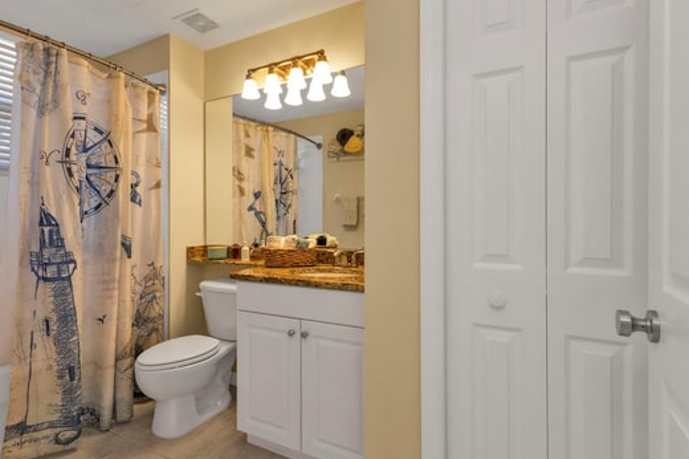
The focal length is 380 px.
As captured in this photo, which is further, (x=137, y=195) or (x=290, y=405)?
(x=137, y=195)

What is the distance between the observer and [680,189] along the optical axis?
75 centimetres

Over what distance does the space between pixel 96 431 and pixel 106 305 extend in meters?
0.66

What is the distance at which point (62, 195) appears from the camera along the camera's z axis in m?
1.83

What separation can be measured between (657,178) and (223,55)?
249 centimetres

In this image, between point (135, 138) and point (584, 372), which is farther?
point (135, 138)

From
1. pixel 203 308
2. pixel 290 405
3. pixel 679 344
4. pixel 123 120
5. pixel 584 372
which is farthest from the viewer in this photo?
pixel 203 308

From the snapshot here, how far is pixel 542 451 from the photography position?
3.75 ft

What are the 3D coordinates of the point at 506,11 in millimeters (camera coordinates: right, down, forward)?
(478, -646, 1160)

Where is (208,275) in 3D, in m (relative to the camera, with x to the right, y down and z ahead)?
(-0.95, 0.32, 2.65)

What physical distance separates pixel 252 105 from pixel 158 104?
0.58 metres

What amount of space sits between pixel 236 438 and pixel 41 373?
3.22ft

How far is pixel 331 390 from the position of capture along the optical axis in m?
1.63

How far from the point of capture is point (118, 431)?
2.00 metres

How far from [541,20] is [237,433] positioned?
219 centimetres

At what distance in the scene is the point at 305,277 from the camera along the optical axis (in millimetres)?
1714

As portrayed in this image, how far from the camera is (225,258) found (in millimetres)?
2560

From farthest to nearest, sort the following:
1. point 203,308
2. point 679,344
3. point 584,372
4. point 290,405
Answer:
point 203,308
point 290,405
point 584,372
point 679,344

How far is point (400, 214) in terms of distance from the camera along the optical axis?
4.13 ft

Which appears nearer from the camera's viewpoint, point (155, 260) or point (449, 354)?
point (449, 354)

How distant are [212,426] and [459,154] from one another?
1.89m

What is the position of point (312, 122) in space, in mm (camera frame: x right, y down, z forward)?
(-200, -645, 2310)

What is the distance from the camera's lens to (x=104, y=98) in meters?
2.10
